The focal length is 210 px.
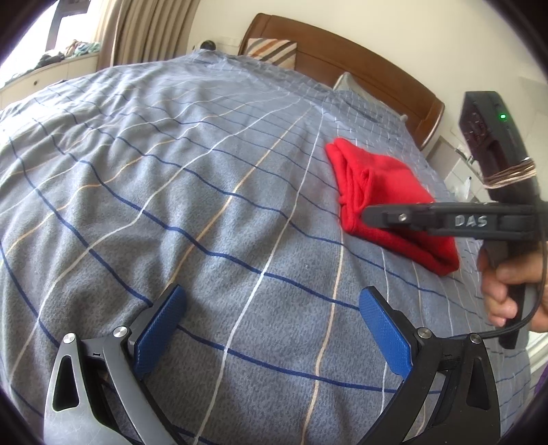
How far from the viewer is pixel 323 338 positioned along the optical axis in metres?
0.101

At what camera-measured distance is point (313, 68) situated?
129.2cm

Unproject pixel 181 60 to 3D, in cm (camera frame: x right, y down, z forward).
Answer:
(-41.6, -77.8, 69.1)

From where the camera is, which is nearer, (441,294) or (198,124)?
(441,294)

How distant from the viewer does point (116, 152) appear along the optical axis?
147 millimetres

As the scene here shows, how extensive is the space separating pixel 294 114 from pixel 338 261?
421 millimetres

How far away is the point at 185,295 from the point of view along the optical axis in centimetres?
9.3

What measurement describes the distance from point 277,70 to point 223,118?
1038 mm

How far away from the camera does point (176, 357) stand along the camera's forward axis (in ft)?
0.239

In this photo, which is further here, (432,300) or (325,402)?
(432,300)

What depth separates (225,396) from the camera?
0.068m

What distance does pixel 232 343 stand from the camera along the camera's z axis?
8.6 cm

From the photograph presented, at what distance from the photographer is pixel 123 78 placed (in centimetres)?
30.6

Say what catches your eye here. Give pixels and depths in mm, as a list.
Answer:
- checked grey bedspread (171,192): 138 mm

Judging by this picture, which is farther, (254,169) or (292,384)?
(254,169)

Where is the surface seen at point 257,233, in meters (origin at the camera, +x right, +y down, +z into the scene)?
(-0.009, 0.004, 0.135)

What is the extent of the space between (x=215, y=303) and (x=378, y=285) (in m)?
0.121

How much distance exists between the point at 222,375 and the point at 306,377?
0.040m
